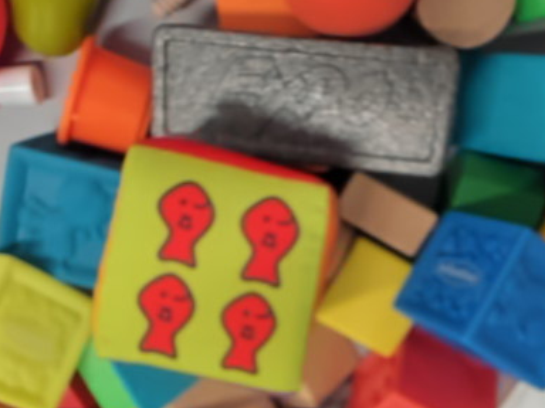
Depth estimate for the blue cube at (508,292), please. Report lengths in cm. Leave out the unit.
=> 28.1
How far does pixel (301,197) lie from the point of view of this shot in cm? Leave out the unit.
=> 25.7
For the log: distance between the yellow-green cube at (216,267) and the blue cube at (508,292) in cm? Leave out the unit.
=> 11.8
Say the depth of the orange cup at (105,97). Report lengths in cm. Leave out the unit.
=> 31.9
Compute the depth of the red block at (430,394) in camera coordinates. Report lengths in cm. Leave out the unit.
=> 32.3
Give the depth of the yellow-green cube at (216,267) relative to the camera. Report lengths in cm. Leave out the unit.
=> 25.5
